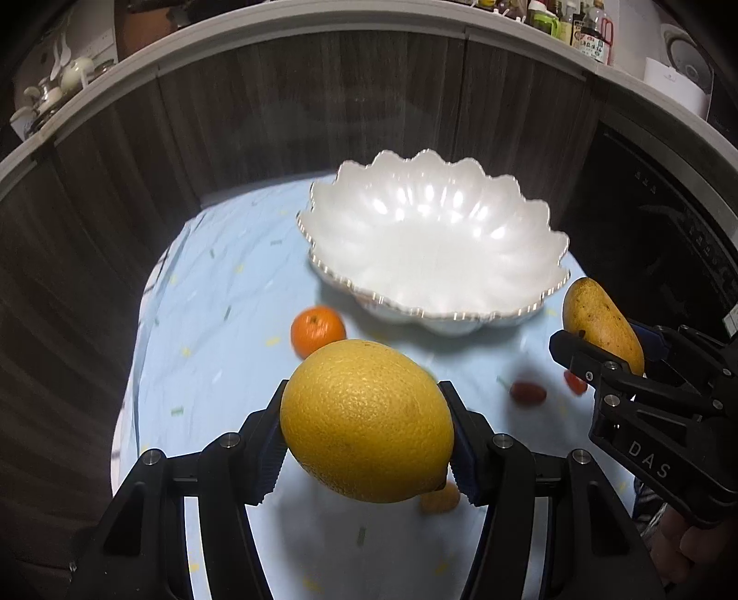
<question>depth from camera for the large yellow citrus @ (366, 421)
Tell me briefly.</question>
<answer>Roughly 2.7 inches.</answer>
<question>Can you tell how far the light-blue cloth @ (221, 323) is from the camera? Tell me briefly.</question>
<answer>Approximately 10.4 inches.</answer>
<question>i need the depth for the scalloped white bowl @ (544, 240)
Tell me briefly.</question>
<answer>Approximately 10.6 inches.</answer>
<question>What's the depth of the spot at (312, 202) in this frame? Tell me briefly.</question>
<answer>It's about 11.4 inches away.</answer>
<question>The spot at (223, 138) or the spot at (254, 427), which one's closer? Tell me briefly.</question>
<answer>The spot at (254, 427), it seems.</answer>
<question>How far does the spot at (239, 250) lie from the point of view of this shot? Tell me briefly.</question>
<answer>Around 13.0 inches.</answer>
